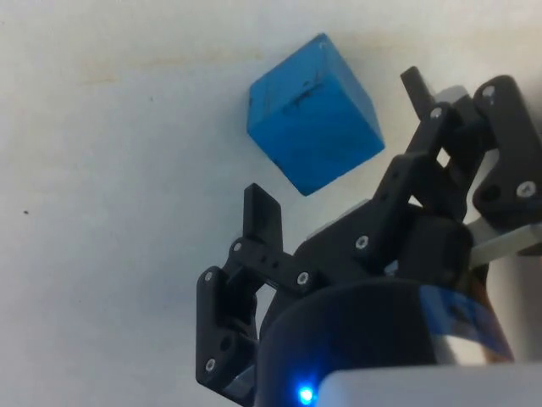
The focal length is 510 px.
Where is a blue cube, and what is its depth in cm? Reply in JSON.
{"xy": [313, 126], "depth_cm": 23.7}
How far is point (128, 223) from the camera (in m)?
0.345
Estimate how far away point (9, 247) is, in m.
0.360
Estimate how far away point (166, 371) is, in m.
0.447
